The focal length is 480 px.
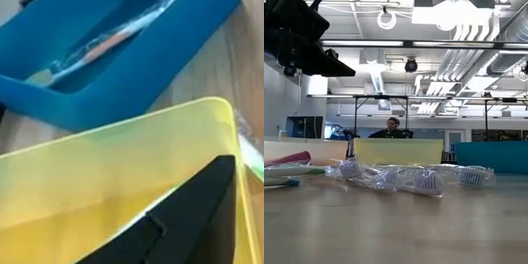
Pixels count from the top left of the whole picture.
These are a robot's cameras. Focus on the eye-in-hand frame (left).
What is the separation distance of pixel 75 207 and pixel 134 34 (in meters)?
0.22

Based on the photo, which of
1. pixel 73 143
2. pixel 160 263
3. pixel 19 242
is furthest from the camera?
pixel 19 242

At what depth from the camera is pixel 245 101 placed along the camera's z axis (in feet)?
1.33

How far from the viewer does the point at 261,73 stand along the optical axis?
1.389ft

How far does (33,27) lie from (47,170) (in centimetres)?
22.7

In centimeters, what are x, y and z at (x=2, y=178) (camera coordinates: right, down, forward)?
(-9.2, 3.3, 38.5)

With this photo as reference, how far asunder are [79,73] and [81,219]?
7.48 inches

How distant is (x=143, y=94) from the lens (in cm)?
44.0

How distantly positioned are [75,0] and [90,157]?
274mm

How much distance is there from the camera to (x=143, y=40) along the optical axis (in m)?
0.42

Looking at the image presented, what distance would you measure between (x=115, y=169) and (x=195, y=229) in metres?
0.30

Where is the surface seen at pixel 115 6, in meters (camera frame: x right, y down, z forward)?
(-0.019, -0.157, 0.607)

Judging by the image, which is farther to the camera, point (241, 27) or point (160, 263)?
point (241, 27)

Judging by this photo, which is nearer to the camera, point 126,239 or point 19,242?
point 126,239

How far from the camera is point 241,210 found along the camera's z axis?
325 millimetres

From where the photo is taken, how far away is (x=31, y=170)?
1.241 ft

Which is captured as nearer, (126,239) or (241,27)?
(126,239)

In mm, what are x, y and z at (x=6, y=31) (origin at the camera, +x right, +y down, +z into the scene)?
(-125, -105, 531)

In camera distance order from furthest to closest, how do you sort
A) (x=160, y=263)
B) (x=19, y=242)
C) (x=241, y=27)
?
(x=241, y=27) → (x=19, y=242) → (x=160, y=263)

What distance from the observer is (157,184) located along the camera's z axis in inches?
14.92

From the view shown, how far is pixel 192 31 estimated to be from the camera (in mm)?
468

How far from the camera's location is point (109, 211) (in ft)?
1.25

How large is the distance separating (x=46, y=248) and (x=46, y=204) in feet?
0.12
